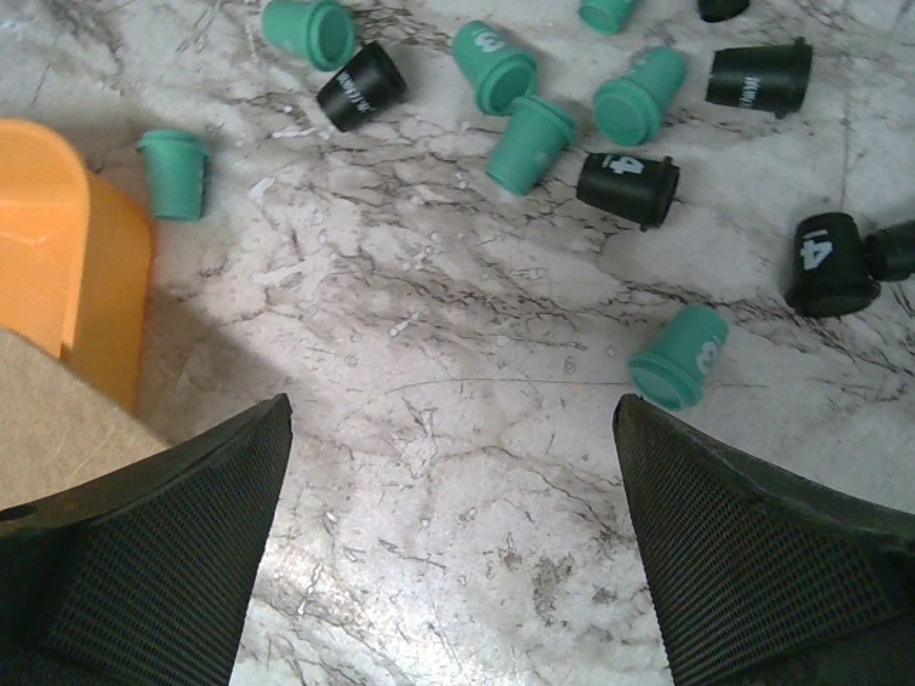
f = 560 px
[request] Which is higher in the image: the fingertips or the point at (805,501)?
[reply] The fingertips.
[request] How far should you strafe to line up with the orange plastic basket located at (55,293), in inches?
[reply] 8.9 inches left.
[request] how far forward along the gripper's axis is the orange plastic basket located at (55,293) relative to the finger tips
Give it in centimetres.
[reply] 14.5 centimetres.
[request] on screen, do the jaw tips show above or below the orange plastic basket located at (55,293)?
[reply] Below.
